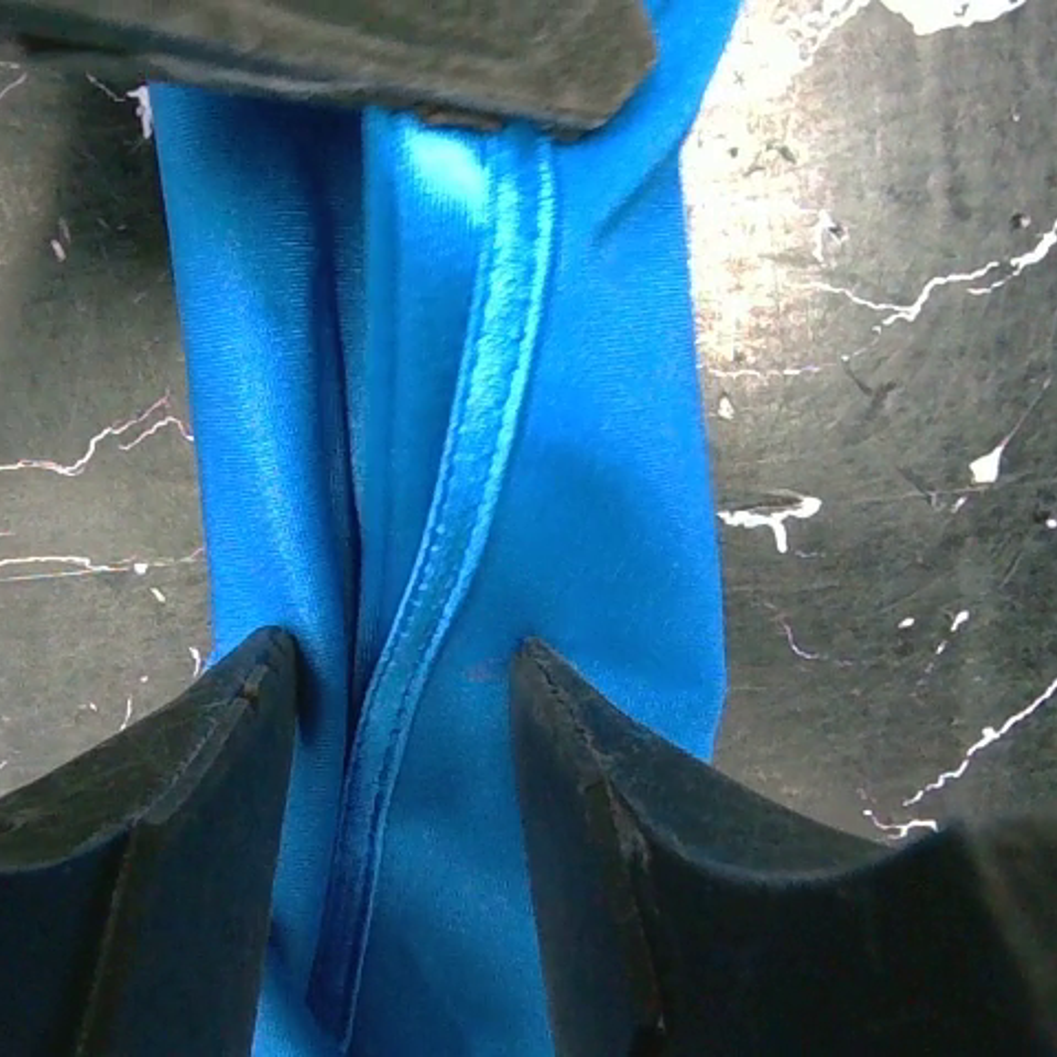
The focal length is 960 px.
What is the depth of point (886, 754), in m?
0.162
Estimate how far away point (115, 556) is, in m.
0.165
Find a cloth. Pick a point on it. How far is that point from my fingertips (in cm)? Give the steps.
Where the fingertips would meet: pixel (399, 651), depth ≈ 14.9 cm
Cloth: pixel (428, 274), depth ≈ 11.6 cm
Ahead = object depth - fingertip depth = 11.6 - 14.9 = -3.3 cm
Right of the fingertips ≈ 0.4 cm
Down from the fingertips ≈ -5.0 cm
Straight-line distance = √(ahead² + right² + down²) = √((-3.3)² + 0.4² + (-5.0)²) = 6.0 cm
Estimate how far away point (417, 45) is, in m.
0.089
